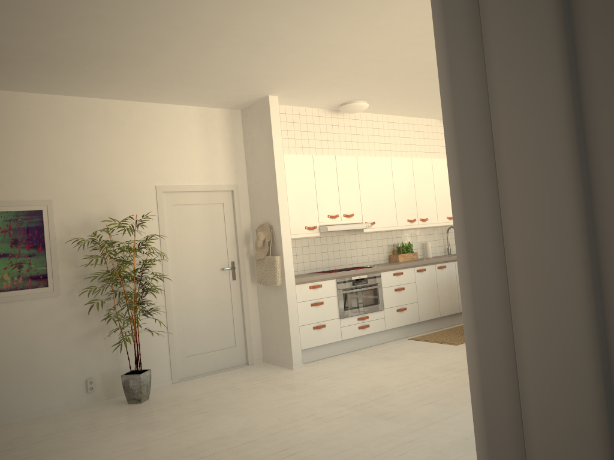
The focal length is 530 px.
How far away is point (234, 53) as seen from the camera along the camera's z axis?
14.2 feet

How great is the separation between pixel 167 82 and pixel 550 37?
16.0ft

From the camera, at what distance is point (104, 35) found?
3.76 metres

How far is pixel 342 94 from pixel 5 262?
3704 millimetres

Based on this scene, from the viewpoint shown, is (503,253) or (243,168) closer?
(503,253)

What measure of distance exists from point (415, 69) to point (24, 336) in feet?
14.3

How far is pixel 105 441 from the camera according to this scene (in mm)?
3858

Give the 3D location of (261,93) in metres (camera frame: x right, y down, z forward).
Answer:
(-0.47, -1.38, 5.55)

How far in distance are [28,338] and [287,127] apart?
3383 millimetres

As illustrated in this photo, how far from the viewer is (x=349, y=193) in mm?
6545

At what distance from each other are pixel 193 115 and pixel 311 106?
139 centimetres

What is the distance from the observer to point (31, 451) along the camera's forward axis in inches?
150

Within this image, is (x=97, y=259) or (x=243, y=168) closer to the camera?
(x=97, y=259)

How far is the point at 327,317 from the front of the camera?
19.4 feet

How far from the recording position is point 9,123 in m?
4.73

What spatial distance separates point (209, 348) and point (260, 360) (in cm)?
64

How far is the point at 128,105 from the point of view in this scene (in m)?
5.36

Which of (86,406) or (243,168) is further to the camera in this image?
(243,168)

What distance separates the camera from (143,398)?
15.7ft

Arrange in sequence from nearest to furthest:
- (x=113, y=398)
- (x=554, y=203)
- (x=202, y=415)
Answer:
(x=554, y=203) → (x=202, y=415) → (x=113, y=398)

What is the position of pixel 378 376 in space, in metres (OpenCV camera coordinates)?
(0.67, 1.41, 4.96)

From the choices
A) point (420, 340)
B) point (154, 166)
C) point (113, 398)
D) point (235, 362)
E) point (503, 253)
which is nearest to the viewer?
point (503, 253)

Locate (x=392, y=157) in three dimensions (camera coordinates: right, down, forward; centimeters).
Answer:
(113, -90, 704)
